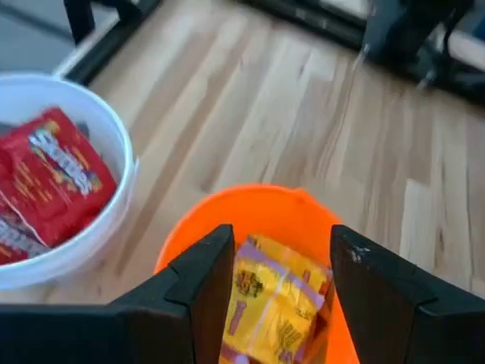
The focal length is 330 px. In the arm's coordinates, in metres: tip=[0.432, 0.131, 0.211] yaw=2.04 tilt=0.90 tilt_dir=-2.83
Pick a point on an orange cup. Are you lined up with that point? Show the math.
Orange cup: pixel (275, 211)
Going straight down, the gripper lands at: (221, 327)
Offset right in the image ≈ 0.029 m
Offset up in the image ≈ 0.074 m
Image right, in the arm's axes = (cos(yaw), sin(yaw)) = (cos(2.04), sin(2.04)) = (-0.452, 0.892)
Image up, in the arm's axes = (-sin(yaw), cos(yaw)) = (-0.892, -0.452)
Move = offset right · image right + offset up · image up = 0.029 · (-0.452, 0.892) + 0.074 · (-0.892, -0.452) = (-0.079, -0.008) m
New position = tip + move = (0.432, 0.131) + (-0.079, -0.008) = (0.353, 0.123) m
Distance to move = √((-0.079)² + (-0.008)²) = 0.079 m
Lined up (within 0.02 m)? 0.079 ≥ 0.02, so no
